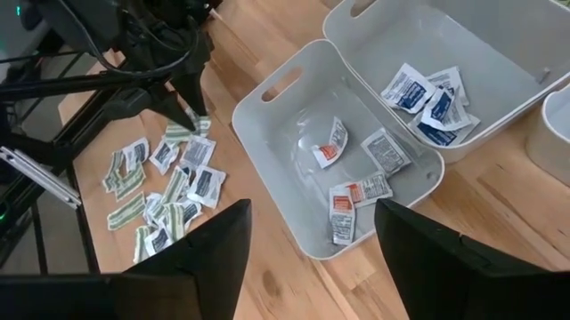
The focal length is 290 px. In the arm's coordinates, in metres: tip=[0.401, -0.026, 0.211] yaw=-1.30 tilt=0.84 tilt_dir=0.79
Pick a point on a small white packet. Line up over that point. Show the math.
Small white packet: pixel (383, 149)
Where the gripper would land: (404, 241)
Offset right in the image ≈ -0.009 m
Offset up in the image ≈ 0.096 m
Image right, in the arm's axes = (cos(yaw), sin(yaw)) = (cos(-1.30), sin(-1.30)) = (0.267, -0.964)
Image up, in the arm's axes = (-sin(yaw), cos(yaw)) = (0.964, 0.267)
Move = offset right × image right + offset up × image up = -0.009 × (0.267, -0.964) + 0.096 × (0.964, 0.267) = (0.090, 0.034) m
Target = tip + move = (0.401, -0.026) + (0.090, 0.034) = (0.491, 0.008) m
Distance to move = √(0.090² + 0.034²) = 0.096 m
Already lined up (within 0.02 m)? 0.096 ≥ 0.02, so no
